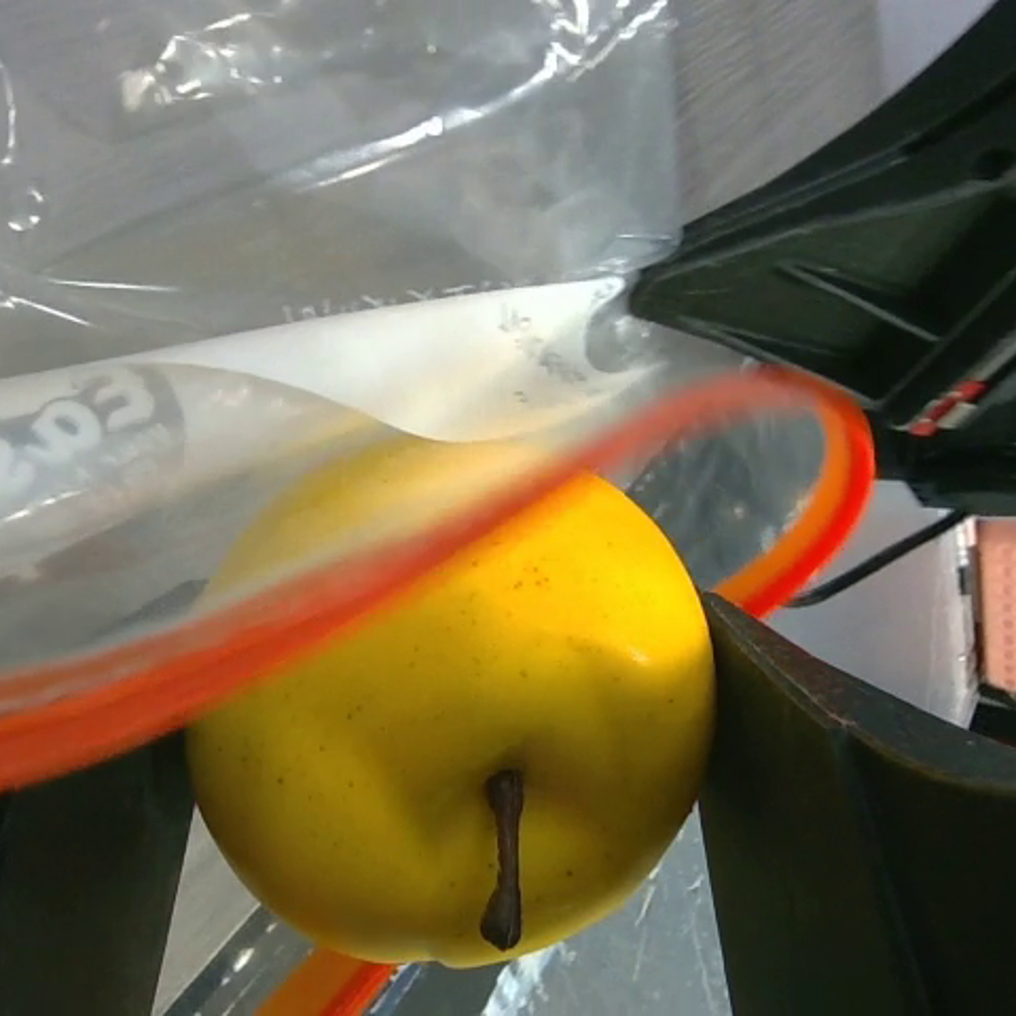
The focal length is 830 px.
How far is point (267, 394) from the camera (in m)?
0.205
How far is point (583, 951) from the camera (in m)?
0.342
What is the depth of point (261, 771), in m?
0.096
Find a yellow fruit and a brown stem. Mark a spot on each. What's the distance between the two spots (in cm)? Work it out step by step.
Yellow fruit: pixel (536, 678), depth ≈ 9.4 cm
Brown stem: pixel (504, 788), depth ≈ 9.3 cm
Offset across the image ≈ 1.3 cm
Depth offset = 9.4 - 9.3 = 0.1 cm
Straight-line distance = sqrt(offset across the image^2 + depth offset^2) = sqrt(1.3^2 + 0.1^2) = 1.3 cm
